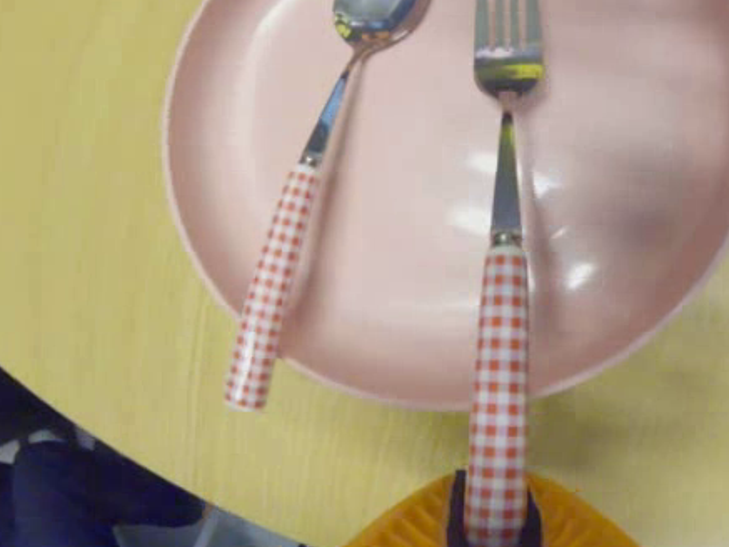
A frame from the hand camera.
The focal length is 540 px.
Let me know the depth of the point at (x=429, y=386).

about 17.1 cm

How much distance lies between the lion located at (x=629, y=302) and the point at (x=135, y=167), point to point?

I can't find the lion in this picture.

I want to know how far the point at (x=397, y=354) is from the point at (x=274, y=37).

about 14.5 cm

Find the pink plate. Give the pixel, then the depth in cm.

(x=648, y=139), 15.1 cm

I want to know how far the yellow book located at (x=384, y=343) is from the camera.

I'd need a view that shows the yellow book, and this one doesn't.

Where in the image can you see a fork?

(x=504, y=205)

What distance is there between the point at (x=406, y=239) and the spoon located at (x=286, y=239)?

about 4.3 cm

